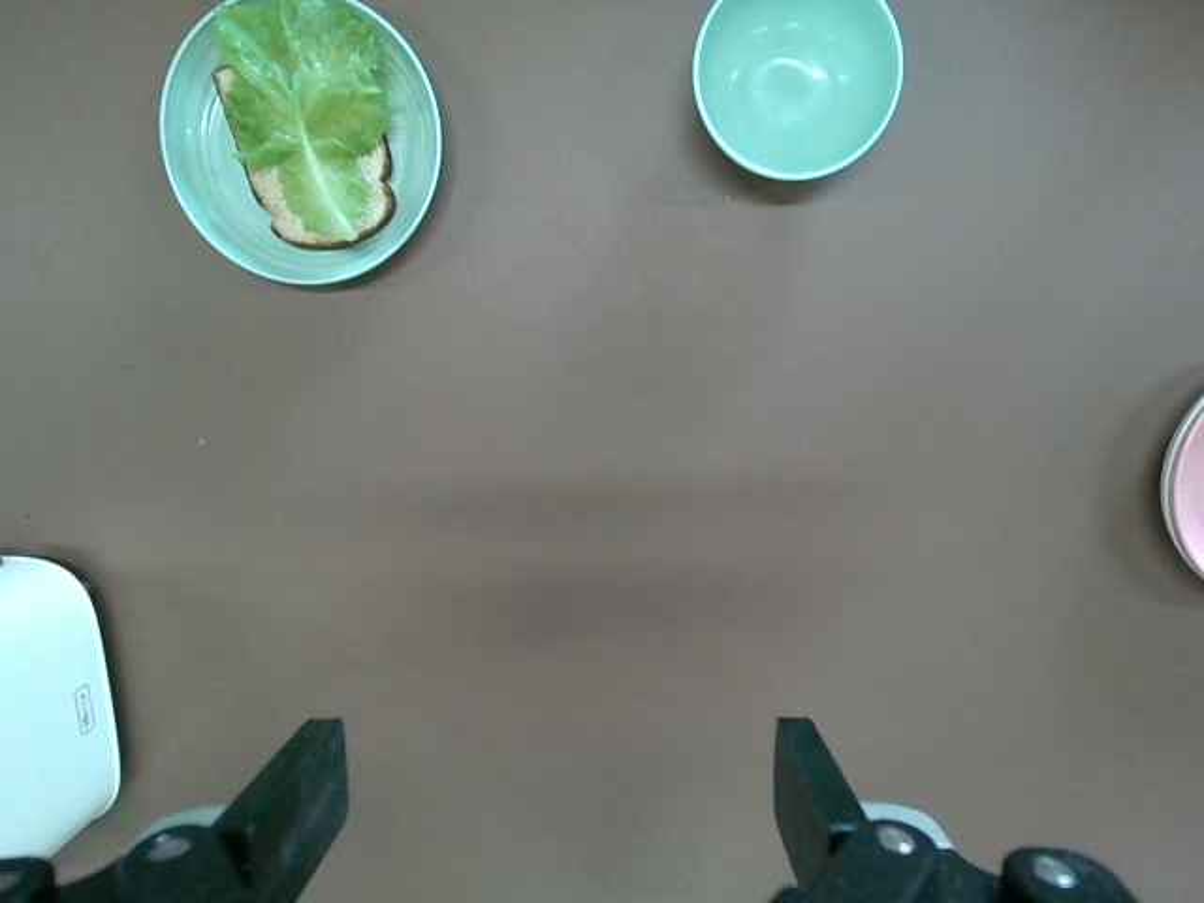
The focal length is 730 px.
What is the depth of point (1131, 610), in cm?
57.2
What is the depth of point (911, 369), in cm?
54.4
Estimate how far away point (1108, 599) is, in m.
0.57
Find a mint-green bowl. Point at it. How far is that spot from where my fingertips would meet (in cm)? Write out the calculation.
Where the fingertips would meet: pixel (562, 735), depth: about 16.4 cm
Mint-green bowl: pixel (796, 76), depth: about 50.3 cm
Forward = object depth - fingertip depth = 50.3 - 16.4 = 33.9 cm
Right of the fingertips: about 14.1 cm
Down from the fingertips: about -32.8 cm
Distance = sqrt(forward^2 + right^2 + down^2) = sqrt(33.9^2 + 14.1^2 + (-32.8)^2) = 49.2 cm
